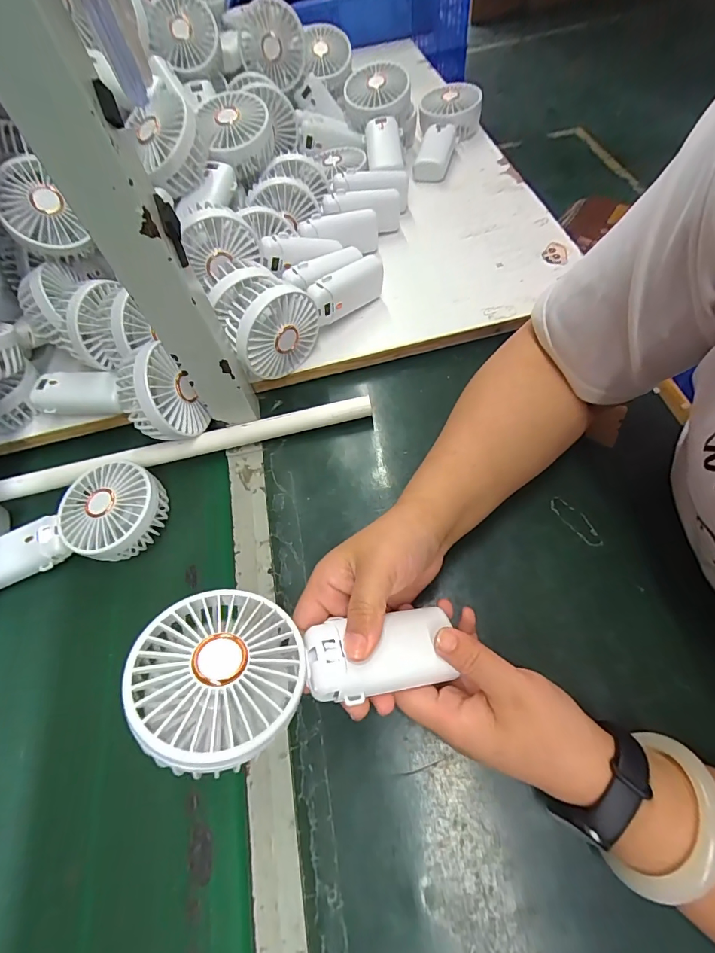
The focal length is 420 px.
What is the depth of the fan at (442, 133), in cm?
60.1
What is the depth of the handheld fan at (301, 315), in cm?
42.1
